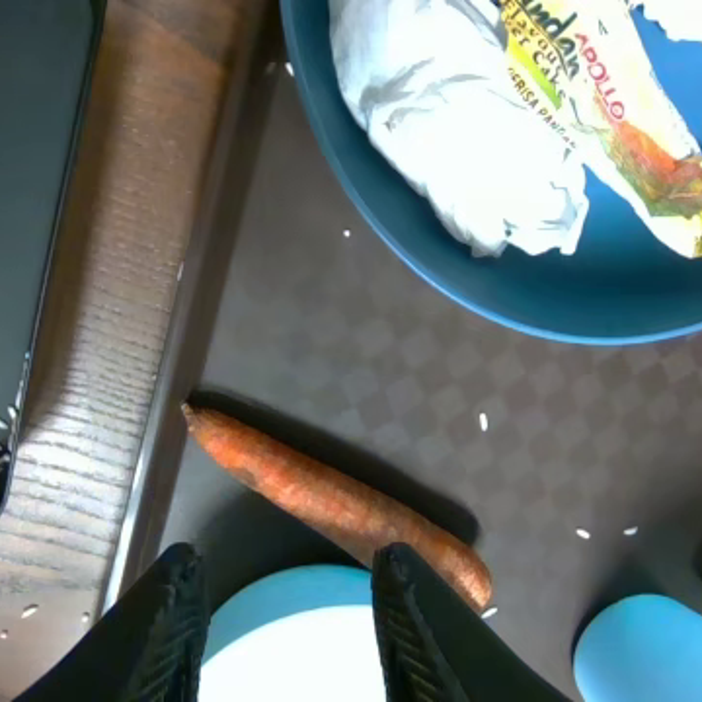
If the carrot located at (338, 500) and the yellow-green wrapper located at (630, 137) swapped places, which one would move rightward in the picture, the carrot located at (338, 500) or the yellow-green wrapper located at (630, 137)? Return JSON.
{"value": "the carrot"}
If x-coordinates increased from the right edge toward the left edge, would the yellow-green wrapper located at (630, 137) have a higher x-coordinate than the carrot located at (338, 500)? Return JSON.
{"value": "no"}
